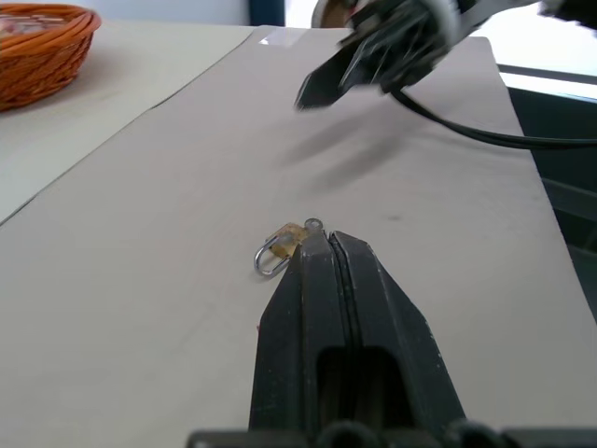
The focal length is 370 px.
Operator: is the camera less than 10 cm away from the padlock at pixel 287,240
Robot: No.
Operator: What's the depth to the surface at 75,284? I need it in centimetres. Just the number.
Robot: 20.4
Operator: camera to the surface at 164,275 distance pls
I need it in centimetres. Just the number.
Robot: 20.9
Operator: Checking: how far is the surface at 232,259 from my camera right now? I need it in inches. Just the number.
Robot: 8.6
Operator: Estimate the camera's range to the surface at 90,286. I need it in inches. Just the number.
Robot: 8.0
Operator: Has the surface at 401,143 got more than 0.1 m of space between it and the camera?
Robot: Yes.
